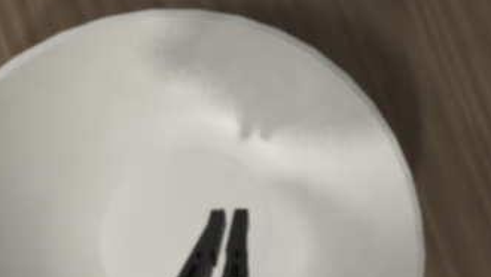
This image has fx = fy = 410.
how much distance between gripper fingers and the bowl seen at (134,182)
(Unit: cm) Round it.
6 cm.
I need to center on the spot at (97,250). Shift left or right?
Left.
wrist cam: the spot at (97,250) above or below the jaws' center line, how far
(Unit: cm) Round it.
3 cm down.
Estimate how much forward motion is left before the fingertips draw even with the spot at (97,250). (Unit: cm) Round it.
1 cm.
